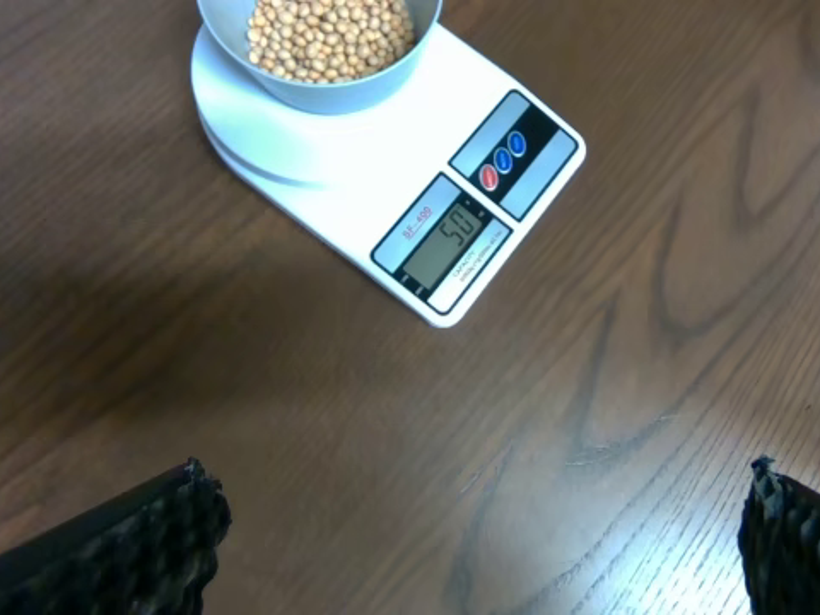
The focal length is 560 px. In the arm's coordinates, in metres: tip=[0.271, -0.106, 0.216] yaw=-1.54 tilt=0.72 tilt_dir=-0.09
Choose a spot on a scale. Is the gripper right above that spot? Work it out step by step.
Scale: at (421, 180)
Going straight down, the gripper lands at: (441, 467)
Error right in the image ≈ -0.018 m
Error up in the image ≈ 0.162 m
Image right, in the arm's axes = (cos(yaw), sin(yaw)) = (cos(-1.54), sin(-1.54)) = (0.031, -1.000)
Image up, in the arm's axes = (-sin(yaw), cos(yaw)) = (1.000, 0.031)
Move = error right × image right + error up × image up = -0.018 × (0.031, -1.000) + 0.162 × (1.000, 0.031) = (0.161, 0.023) m
Target = tip + move = (0.271, -0.106) + (0.161, 0.023) = (0.432, -0.083) m
Distance to move = √(0.161² + 0.023²) = 0.163 m
Lined up (within 0.02 m)? 0.163 ≥ 0.02, so no
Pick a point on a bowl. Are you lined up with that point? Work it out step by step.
Bowl: at (330, 99)
Going straight down, the gripper lands at: (441, 467)
Error right in the image ≈ -0.064 m
Error up in the image ≈ 0.181 m
Image right, in the arm's axes = (cos(yaw), sin(yaw)) = (cos(-1.54), sin(-1.54)) = (0.031, -1.000)
Image up, in the arm's axes = (-sin(yaw), cos(yaw)) = (1.000, 0.031)
Move = error right × image right + error up × image up = -0.064 × (0.031, -1.000) + 0.181 × (1.000, 0.031) = (0.179, 0.070) m
Target = tip + move = (0.271, -0.106) + (0.179, 0.070) = (0.450, -0.036) m
Distance to move = √(0.179² + 0.070²) = 0.192 m
Lined up (within 0.02 m)? 0.192 ≥ 0.02, so no
